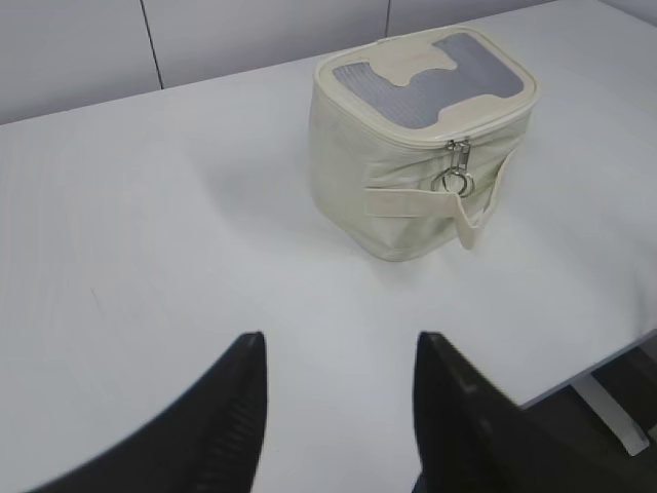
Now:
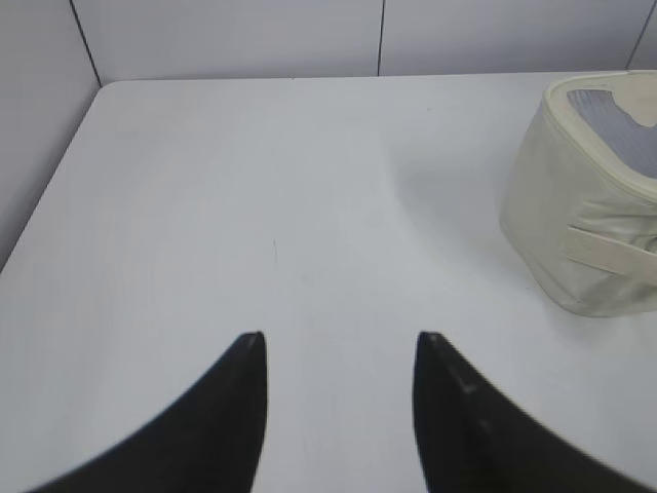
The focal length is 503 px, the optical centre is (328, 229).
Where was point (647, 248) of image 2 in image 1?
[431, 188]
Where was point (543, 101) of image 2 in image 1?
[314, 82]
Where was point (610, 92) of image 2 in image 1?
[367, 63]
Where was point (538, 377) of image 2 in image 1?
[380, 327]
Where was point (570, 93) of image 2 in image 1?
[335, 71]
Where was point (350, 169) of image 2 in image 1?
[158, 189]
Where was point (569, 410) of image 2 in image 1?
[411, 346]
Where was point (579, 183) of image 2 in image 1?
[362, 148]
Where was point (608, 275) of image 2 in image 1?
[409, 221]
